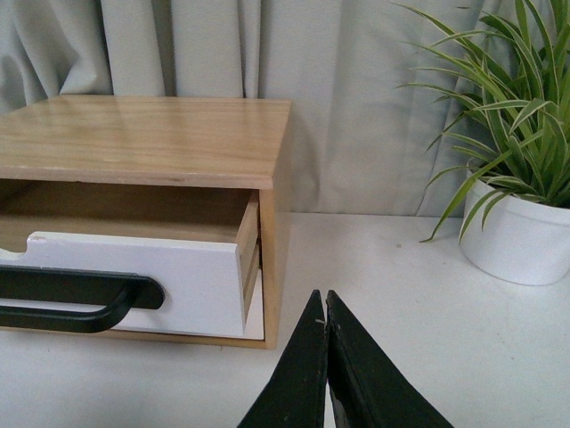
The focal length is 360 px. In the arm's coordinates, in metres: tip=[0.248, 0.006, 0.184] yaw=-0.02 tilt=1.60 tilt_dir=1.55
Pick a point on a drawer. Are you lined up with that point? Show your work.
Drawer: at (210, 292)
Spot straight below the gripper: below the image
Gap right in the image: about -0.059 m
Gap up in the image: about 0.106 m
Image right, in the arm's axes = (cos(yaw), sin(yaw)) = (cos(-0.02), sin(-0.02)) = (1.000, -0.020)
Image up, in the arm's axes = (-sin(yaw), cos(yaw)) = (0.020, 1.000)
Move = gap right * image right + gap up * image up = -0.059 * (1.000, -0.020) + 0.106 * (0.020, 1.000) = (-0.057, 0.107) m
Target = tip + move = (0.248, 0.006) + (-0.057, 0.107) = (0.191, 0.113) m
Distance to move = sqrt((-0.057)^2 + 0.107^2) = 0.121 m
Lined up (within 0.02 m)? 0.121 >= 0.02, so no
